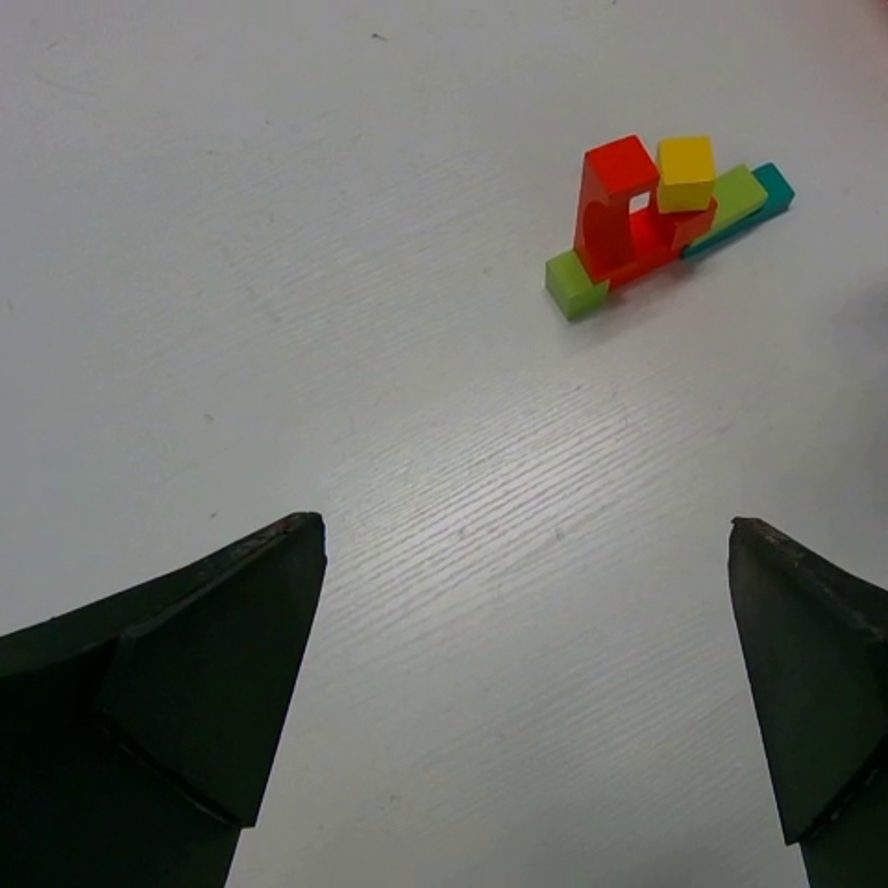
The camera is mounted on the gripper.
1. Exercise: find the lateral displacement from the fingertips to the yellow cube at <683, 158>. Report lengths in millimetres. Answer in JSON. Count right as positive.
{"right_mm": 67}
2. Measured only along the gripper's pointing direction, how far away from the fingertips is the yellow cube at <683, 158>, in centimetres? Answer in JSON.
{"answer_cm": 24.1}
